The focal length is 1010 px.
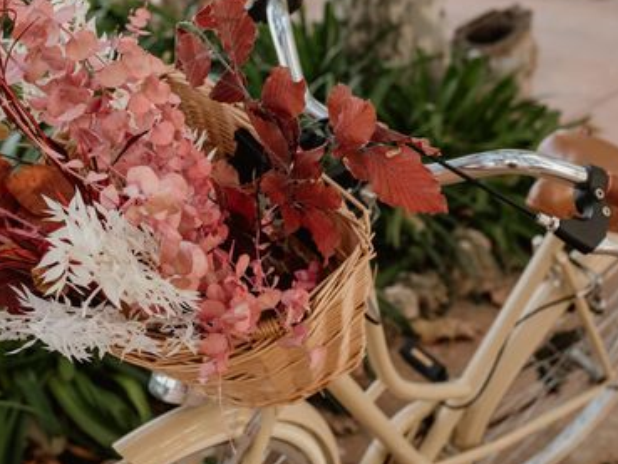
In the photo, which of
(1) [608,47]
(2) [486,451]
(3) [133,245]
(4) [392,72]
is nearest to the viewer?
(3) [133,245]

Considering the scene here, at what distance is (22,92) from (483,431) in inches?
51.1

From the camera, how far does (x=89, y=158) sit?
1021 mm

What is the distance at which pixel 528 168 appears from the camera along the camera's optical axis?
1293 mm

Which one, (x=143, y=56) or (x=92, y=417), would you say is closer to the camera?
(x=143, y=56)

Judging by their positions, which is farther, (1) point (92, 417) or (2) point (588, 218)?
(1) point (92, 417)

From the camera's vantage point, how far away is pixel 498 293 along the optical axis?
10.8 feet

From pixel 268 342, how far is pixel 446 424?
0.97m

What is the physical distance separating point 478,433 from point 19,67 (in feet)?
4.46

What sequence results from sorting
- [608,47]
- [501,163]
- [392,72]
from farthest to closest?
[608,47]
[392,72]
[501,163]

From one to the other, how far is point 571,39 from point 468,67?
3.27m

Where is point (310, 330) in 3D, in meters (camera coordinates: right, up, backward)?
(0.00, -0.11, -1.10)

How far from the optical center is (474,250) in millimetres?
3343

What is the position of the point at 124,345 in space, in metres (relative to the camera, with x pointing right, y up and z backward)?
(-0.19, -0.12, -1.05)

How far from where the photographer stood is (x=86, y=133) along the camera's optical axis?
0.99 metres

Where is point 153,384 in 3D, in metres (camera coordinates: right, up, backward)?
(-0.22, -0.22, -1.42)

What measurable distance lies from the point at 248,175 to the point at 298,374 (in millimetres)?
250

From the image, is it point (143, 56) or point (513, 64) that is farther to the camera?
point (513, 64)

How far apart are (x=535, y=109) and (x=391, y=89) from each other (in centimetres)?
59

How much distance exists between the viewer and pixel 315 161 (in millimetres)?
1065

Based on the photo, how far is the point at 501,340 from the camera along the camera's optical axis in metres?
1.99

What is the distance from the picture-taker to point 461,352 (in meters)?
3.05

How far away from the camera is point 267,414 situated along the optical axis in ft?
4.87
